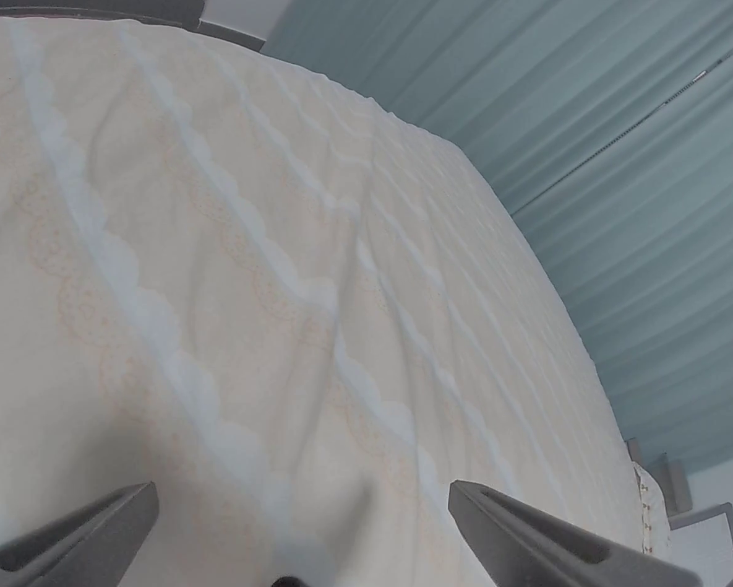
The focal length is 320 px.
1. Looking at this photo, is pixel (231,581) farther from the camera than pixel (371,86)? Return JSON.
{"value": false}
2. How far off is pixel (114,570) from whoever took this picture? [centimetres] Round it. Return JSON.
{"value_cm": 4}
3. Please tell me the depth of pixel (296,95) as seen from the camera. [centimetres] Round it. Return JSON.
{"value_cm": 30}
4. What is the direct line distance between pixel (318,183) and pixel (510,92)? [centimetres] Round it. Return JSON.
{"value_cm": 147}
